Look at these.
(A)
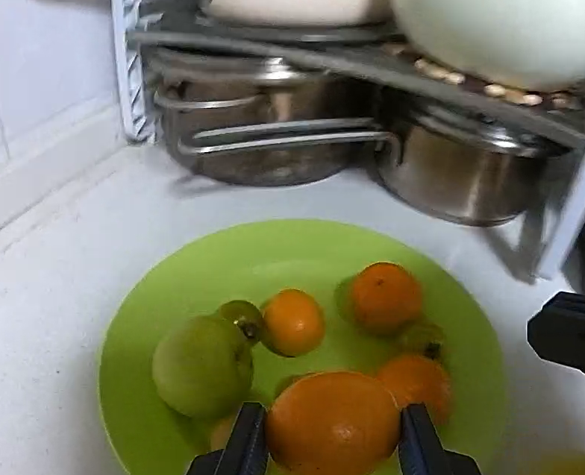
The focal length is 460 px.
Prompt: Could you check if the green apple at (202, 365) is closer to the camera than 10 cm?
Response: No

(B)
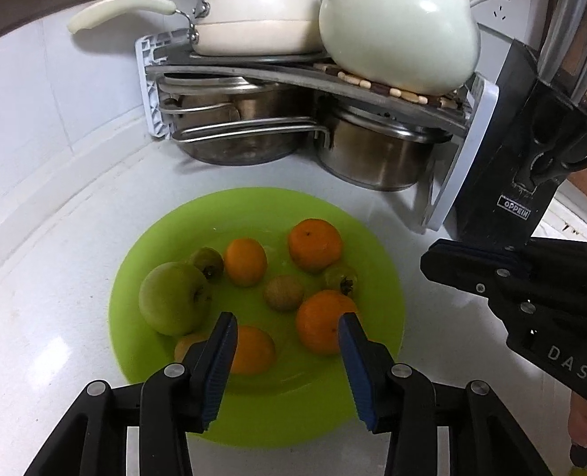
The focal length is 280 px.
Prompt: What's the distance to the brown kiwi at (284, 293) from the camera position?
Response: 18.2 cm

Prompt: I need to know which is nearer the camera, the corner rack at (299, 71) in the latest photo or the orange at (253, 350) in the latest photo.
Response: The orange

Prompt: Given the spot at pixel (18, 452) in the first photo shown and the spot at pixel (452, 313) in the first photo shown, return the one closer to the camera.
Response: The spot at pixel (18, 452) in the first photo shown

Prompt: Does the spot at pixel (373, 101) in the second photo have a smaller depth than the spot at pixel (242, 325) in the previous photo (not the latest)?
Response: Yes

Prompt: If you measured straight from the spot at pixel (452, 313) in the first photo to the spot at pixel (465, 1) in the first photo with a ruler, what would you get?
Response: 18.8 cm

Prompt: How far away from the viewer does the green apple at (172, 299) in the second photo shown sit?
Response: 14.9 cm

